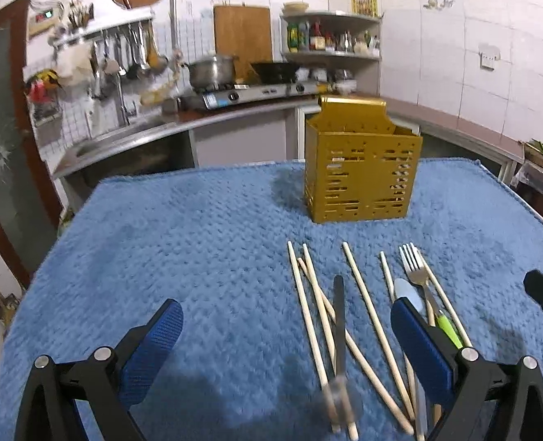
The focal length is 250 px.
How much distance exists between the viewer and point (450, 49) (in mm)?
1044

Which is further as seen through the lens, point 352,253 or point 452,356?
point 352,253

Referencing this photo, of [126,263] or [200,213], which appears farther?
[200,213]

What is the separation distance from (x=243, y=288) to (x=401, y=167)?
25.9cm

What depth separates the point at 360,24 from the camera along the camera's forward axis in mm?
1403

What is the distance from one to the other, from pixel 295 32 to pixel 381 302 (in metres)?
1.96

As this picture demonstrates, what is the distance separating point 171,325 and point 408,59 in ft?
6.52

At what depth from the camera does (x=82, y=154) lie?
83.1cm

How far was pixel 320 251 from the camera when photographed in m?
0.30

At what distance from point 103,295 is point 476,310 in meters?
0.44

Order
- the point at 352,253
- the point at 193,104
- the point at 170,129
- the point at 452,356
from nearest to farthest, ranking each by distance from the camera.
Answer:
1. the point at 452,356
2. the point at 352,253
3. the point at 170,129
4. the point at 193,104

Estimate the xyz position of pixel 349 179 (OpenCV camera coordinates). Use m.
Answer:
(0.101, -0.053, 0.316)

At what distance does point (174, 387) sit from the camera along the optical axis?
17.0 centimetres

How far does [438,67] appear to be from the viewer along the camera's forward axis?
1183mm

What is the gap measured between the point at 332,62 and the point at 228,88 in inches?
42.44

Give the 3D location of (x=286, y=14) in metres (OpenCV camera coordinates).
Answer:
(0.083, -1.519, 1.397)

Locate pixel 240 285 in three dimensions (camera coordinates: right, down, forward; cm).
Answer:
(-3.4, 6.9, 26.6)

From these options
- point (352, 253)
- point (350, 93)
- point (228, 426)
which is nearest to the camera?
point (228, 426)

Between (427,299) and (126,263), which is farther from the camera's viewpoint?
(126,263)

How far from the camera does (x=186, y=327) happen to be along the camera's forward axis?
222 mm

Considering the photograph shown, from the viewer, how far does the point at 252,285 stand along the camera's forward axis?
265 mm

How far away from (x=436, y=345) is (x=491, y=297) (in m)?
0.26

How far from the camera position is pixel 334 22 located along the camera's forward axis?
1416 mm
